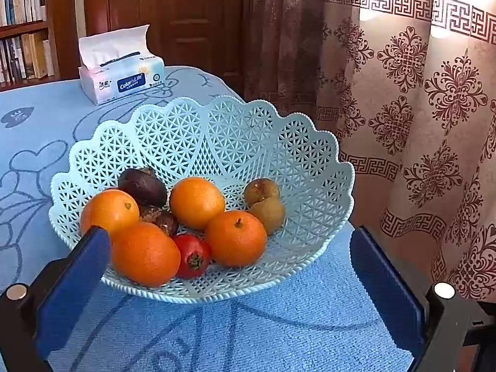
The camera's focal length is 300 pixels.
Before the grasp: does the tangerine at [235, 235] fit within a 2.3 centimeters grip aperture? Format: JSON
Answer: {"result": false}
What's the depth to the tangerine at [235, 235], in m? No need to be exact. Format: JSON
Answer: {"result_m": 0.18}
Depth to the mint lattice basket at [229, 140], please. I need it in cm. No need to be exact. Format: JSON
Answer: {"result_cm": 29}
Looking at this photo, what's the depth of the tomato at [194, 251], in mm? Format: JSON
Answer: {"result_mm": 171}
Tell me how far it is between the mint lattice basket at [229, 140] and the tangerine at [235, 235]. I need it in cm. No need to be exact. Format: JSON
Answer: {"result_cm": 13}
